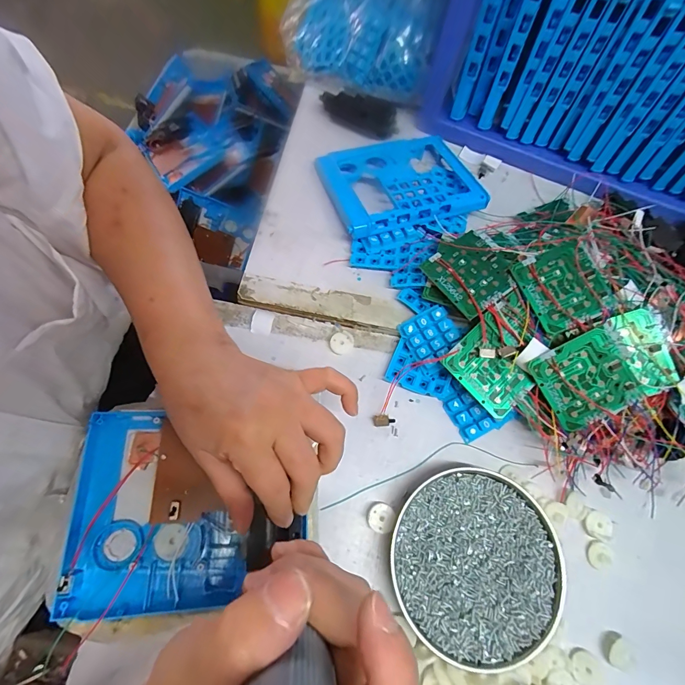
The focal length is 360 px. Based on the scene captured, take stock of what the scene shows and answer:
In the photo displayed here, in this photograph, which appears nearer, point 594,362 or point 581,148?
point 594,362

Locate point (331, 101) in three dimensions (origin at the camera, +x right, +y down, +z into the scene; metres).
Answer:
(-0.014, -0.307, 0.457)

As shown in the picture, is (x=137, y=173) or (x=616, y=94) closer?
(x=137, y=173)

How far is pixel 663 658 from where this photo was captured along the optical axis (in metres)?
0.296

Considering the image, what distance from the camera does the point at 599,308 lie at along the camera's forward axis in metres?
0.319

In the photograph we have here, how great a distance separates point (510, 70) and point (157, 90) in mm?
735

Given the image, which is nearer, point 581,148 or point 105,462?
point 105,462

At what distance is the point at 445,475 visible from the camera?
1.013ft

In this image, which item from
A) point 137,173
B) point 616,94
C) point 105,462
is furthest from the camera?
point 616,94

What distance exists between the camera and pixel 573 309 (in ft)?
1.047

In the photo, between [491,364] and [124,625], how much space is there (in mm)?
334

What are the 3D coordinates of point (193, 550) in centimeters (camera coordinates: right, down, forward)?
(-10.8, 15.1, 26.0)

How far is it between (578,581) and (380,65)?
577 mm

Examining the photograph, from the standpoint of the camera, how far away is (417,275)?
0.368 metres

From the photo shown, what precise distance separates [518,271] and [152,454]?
13.81 inches

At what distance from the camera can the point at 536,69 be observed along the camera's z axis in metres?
0.389

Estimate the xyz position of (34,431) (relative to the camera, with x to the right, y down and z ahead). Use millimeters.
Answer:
(-218, 63, 254)

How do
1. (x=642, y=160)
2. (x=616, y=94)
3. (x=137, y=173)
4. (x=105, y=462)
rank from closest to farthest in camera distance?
(x=105, y=462)
(x=137, y=173)
(x=616, y=94)
(x=642, y=160)

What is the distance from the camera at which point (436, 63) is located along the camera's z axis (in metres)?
0.435

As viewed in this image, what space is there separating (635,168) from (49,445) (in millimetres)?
649

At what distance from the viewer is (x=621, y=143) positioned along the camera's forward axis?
410 millimetres

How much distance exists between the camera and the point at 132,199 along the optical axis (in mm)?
291

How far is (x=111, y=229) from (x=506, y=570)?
413mm
